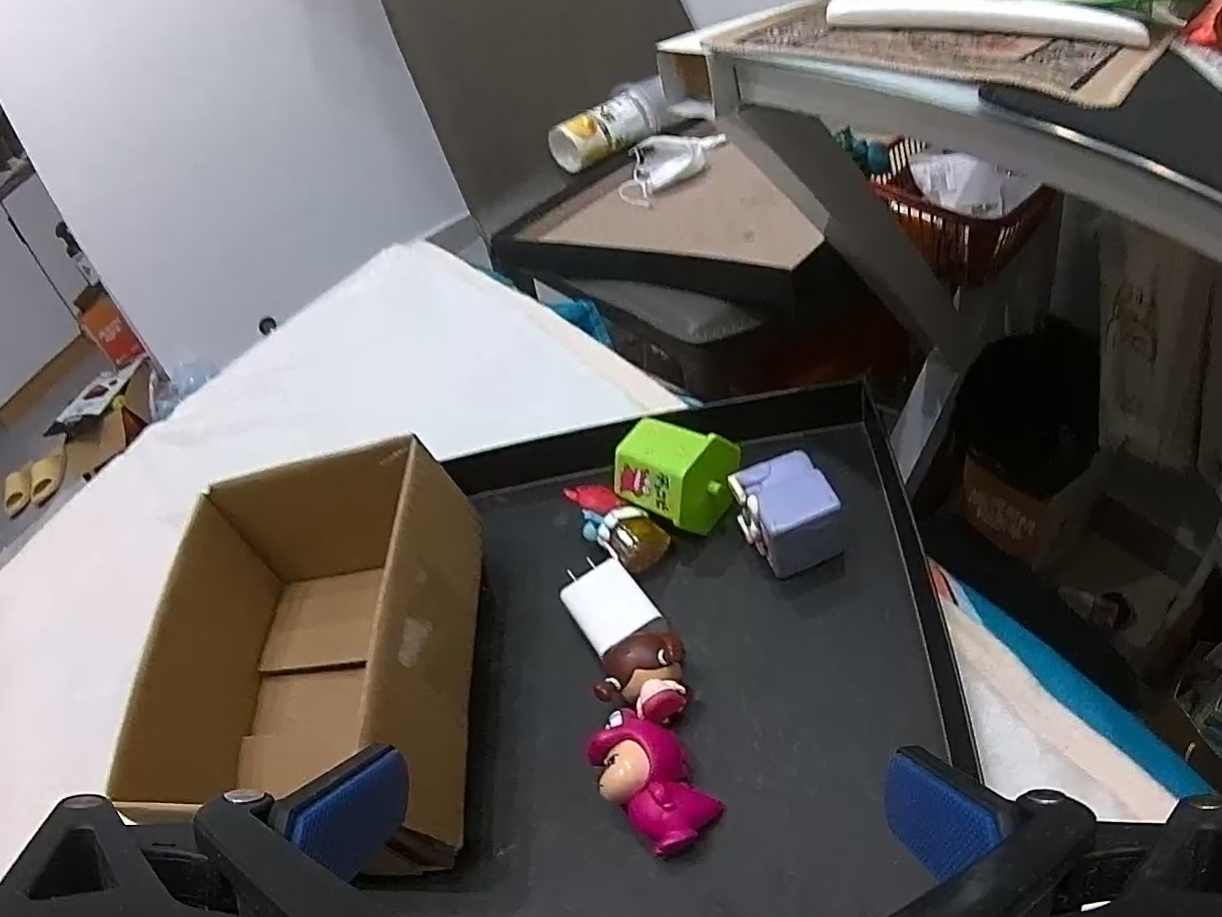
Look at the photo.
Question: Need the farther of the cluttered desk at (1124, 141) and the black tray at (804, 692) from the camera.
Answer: I'd go with the black tray.

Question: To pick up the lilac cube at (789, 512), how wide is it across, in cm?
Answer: That'd be about 5.1 cm.

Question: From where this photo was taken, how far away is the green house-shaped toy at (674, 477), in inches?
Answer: That's 14.3 in.

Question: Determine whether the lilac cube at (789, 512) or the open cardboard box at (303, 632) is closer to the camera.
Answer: The nearer one is the lilac cube.

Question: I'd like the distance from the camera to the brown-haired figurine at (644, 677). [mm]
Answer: That's 330 mm.

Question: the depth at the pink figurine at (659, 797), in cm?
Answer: Approximately 29.1 cm.

